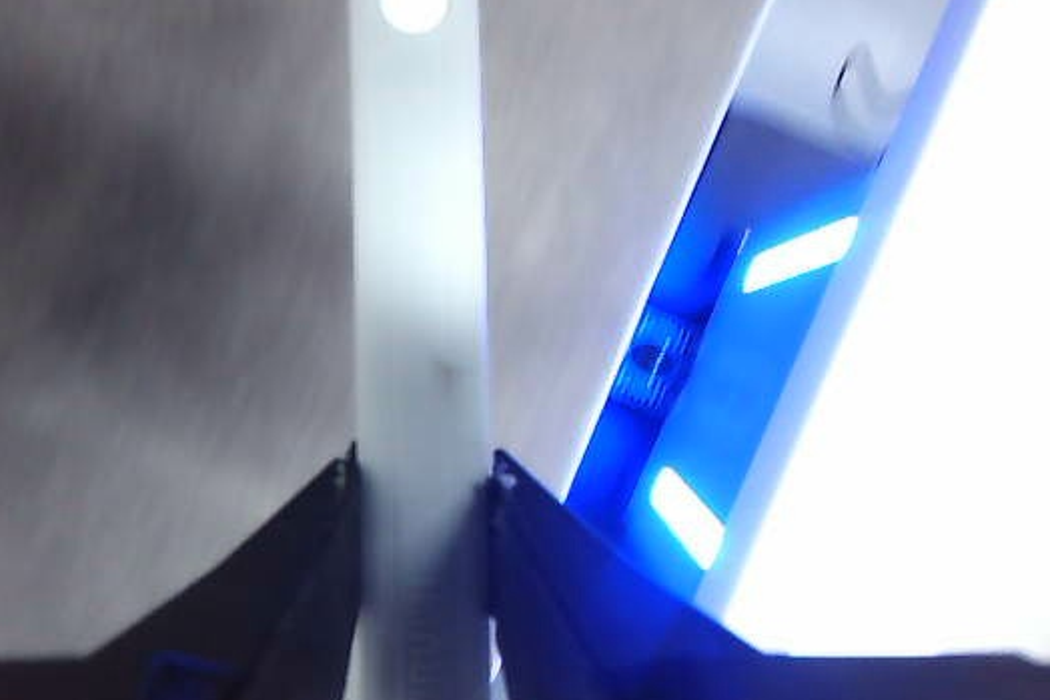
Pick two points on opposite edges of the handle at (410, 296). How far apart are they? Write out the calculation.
Actual span ≈ 1.7 cm
Edge pixels: (355, 297), (485, 295)
Apparent span = sqrt((485 - 355)^2 + (297 - 295)^2) = 130 px
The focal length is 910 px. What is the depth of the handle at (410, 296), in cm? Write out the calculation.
Depth = focal length * actual span / apparent span = 910 * 1.7 / 130 = 11.9 cm
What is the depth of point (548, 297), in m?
0.24
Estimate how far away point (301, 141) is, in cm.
23.7
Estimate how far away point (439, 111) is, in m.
0.11
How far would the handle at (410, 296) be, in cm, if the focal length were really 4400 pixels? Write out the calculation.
Depth = focal length * actual span / apparent span = 4400 * 1.7 / 130 = 57.5 cm
